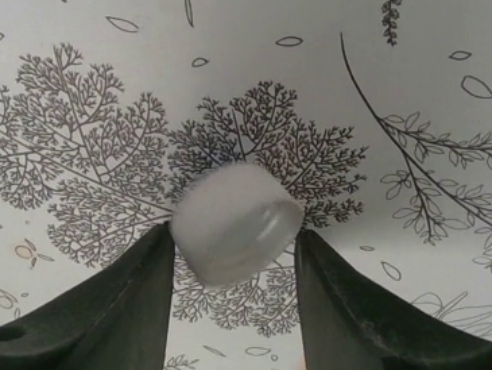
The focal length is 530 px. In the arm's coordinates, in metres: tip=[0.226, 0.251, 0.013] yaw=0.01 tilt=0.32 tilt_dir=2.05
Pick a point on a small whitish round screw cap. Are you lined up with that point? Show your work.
Small whitish round screw cap: pixel (235, 219)
Spot straight below the gripper: (233, 237)
Gap right in the image ≈ 0.002 m
Gap up in the image ≈ 0.016 m
Image right, in the arm's axes = (cos(yaw), sin(yaw)) = (cos(0.01), sin(0.01)) = (1.000, 0.010)
Image up, in the arm's axes = (-sin(yaw), cos(yaw)) = (-0.010, 1.000)
Move = gap right × image right + gap up × image up = 0.002 × (1.000, 0.010) + 0.016 × (-0.010, 1.000) = (0.002, 0.016) m
Goal = tip + move = (0.226, 0.251) + (0.002, 0.016) = (0.228, 0.267) m
Distance to move = √(0.002² + 0.016²) = 0.016 m
Lined up (within 0.02 m)? 0.016 < 0.02, so yes
